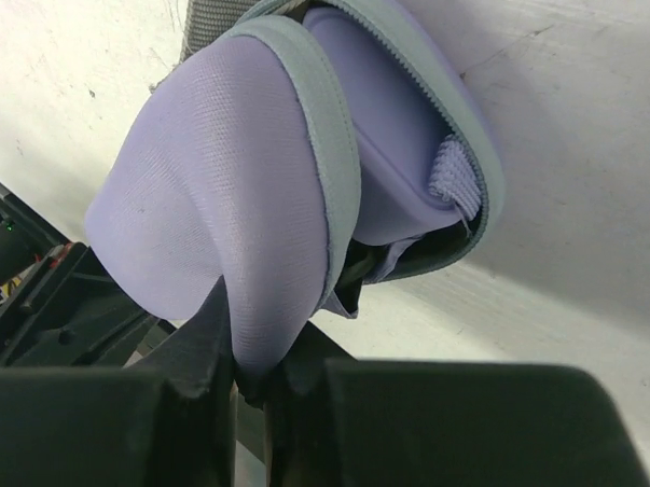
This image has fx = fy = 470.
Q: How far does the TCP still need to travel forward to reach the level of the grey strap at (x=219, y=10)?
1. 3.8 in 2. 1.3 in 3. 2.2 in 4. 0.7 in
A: 3.
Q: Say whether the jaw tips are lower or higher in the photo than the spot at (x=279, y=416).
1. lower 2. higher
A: 2.
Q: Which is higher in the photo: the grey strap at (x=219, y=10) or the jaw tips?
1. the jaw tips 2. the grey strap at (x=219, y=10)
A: 2.
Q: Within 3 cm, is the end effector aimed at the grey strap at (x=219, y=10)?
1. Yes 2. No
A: 2.
